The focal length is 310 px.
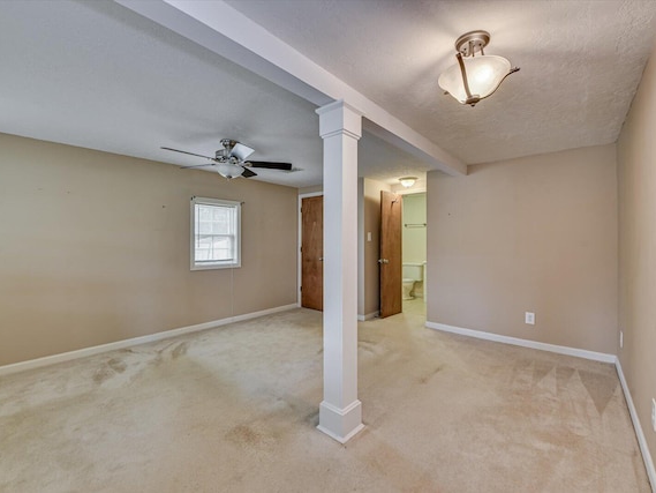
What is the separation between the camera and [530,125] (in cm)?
265

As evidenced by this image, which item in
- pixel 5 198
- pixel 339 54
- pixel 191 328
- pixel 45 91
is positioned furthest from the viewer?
pixel 191 328

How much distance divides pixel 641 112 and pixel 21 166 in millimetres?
5063

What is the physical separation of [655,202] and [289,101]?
89.5 inches

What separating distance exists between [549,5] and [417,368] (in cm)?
278

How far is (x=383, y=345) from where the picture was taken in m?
3.63

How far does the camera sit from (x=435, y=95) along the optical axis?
2.10m

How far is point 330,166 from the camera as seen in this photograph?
2006 millimetres

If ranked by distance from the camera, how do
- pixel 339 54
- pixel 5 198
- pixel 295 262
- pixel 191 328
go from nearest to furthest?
pixel 339 54
pixel 5 198
pixel 191 328
pixel 295 262

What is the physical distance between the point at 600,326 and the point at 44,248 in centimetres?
574

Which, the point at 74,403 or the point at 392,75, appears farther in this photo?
the point at 74,403

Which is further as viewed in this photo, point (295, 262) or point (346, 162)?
point (295, 262)

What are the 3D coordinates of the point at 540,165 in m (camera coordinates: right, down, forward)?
(2.41, -0.92, 3.53)

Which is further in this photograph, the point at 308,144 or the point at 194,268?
the point at 194,268

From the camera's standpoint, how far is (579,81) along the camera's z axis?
1938mm

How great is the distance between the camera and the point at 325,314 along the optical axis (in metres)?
2.06

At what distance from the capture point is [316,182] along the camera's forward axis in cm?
531

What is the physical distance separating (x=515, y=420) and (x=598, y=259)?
7.02 feet

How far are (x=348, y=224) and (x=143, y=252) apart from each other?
3.03 m

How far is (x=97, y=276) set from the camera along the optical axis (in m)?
3.48

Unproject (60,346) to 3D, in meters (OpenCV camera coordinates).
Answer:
(-2.78, 1.04, 3.24)

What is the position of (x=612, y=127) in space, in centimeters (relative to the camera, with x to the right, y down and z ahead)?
(248, -104, 271)

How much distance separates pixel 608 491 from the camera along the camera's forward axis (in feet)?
5.06
